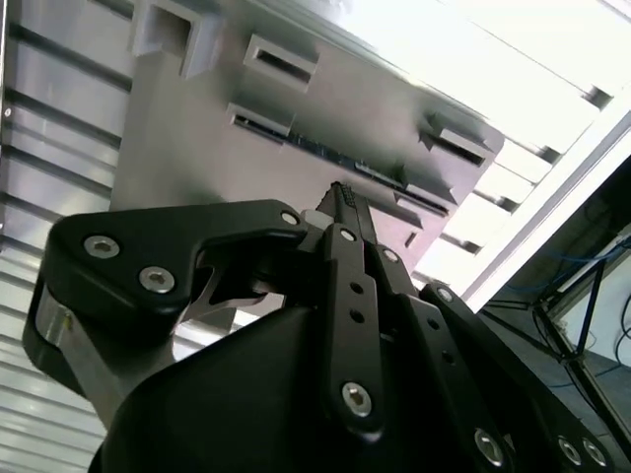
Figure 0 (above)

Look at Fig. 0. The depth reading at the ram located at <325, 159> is 22 cm.
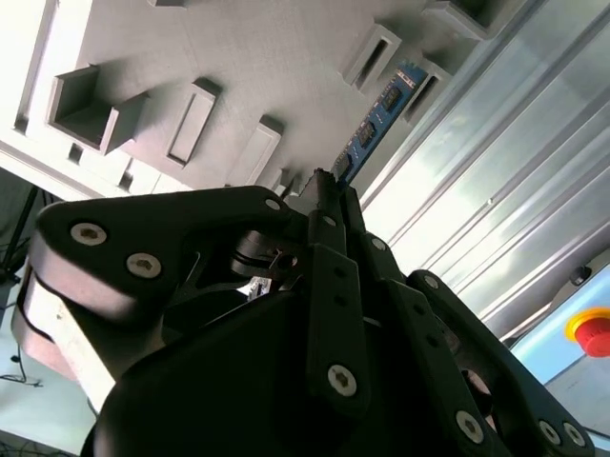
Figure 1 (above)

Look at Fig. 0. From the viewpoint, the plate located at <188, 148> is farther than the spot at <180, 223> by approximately 15 cm.
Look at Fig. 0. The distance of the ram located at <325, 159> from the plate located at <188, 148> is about 9 cm.
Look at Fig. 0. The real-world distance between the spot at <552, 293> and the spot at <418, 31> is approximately 125 cm.
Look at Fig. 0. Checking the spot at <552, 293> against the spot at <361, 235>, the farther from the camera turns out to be the spot at <552, 293>.
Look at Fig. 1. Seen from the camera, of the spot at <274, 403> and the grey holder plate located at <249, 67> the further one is the grey holder plate located at <249, 67>.
